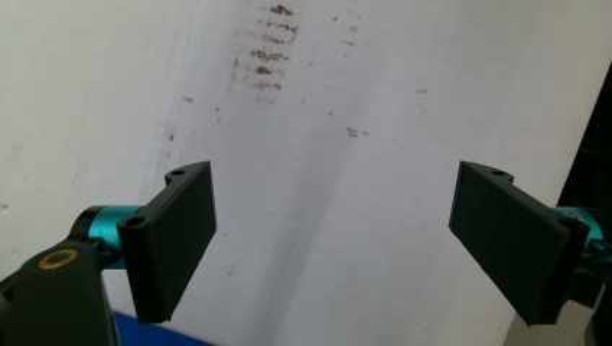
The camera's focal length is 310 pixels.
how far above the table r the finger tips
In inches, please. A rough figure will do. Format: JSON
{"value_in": 5}
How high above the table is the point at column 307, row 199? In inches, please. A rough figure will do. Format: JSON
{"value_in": 0}
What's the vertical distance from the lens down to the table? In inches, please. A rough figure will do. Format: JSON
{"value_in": 9}
